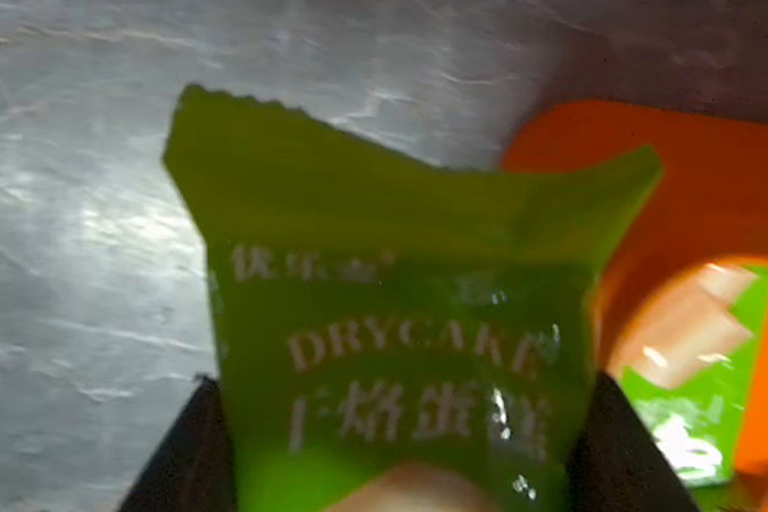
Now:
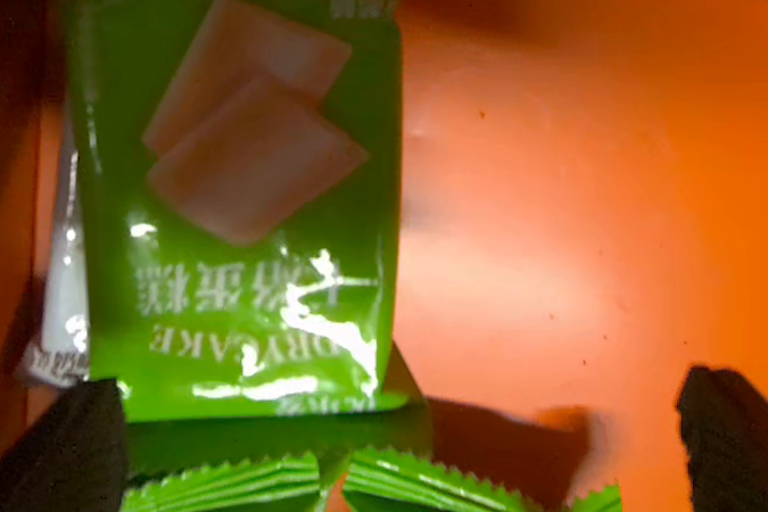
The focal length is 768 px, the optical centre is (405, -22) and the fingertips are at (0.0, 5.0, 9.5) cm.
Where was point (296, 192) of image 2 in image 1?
[710, 354]
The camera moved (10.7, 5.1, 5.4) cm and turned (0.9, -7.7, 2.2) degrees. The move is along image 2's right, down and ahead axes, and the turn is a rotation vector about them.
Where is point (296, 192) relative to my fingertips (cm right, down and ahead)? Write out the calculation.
In image 1: (710, 354)
Lens distortion: small
Without the rotation = (710, 354) rotated by (-0.9, 7.7, -2.2) degrees = (856, 380)
Parallax in x = 856 - 296 = 560 px
Pixels from centre = 856 - 405 = 451 px
Depth = (focal length * move right - pixels from centre * move ahead) / parallax = (768 * 10.7 - 451 * 5.4) / 560 = (8217.6 - 2435.4) / 560 = 5782.2 / 560 = 10.3 cm
Right of the camera: about -1.5 cm
Down from the camera: about 2.7 cm
Offset = (right, down, depth) - fingertips = (-1.5, 2.7, 10.3) - (0.0, 5.0, 9.5) = (-1.5, -2.3, 0.8) cm
Between the fingers? no
